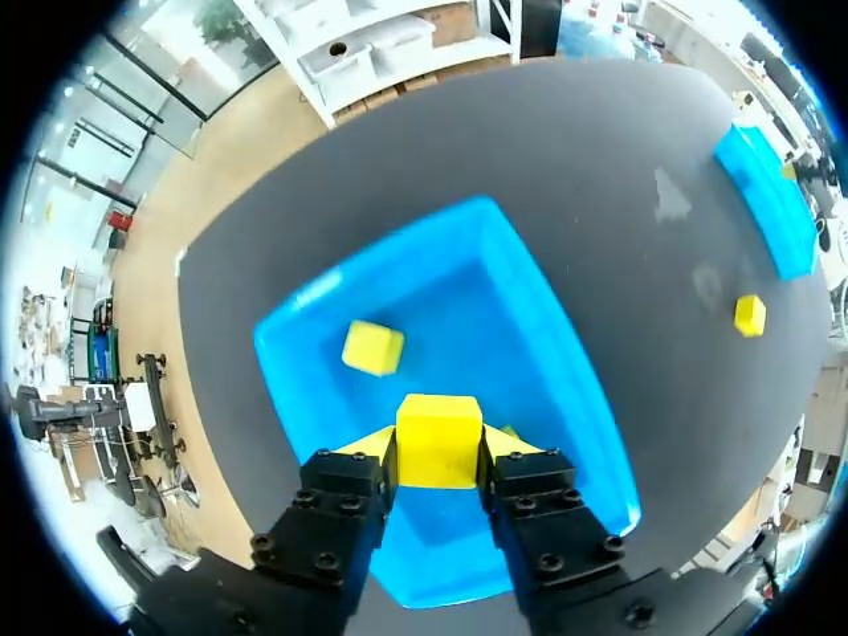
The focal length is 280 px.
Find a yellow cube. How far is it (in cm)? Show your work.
Pixel: (372, 345)
Edges: (366, 371), (379, 325)
Span in the image = sqrt((379 - 366)^2 + (371 - 325)^2) = 48 px
Physical span ≈ 3.2 cm
Distance from the camera = focal length * physical span / span in the image = 280 * 3.2 / 48 = 18.7 cm
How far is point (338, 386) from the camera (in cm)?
20.8
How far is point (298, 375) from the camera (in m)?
0.176
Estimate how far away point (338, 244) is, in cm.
23.0
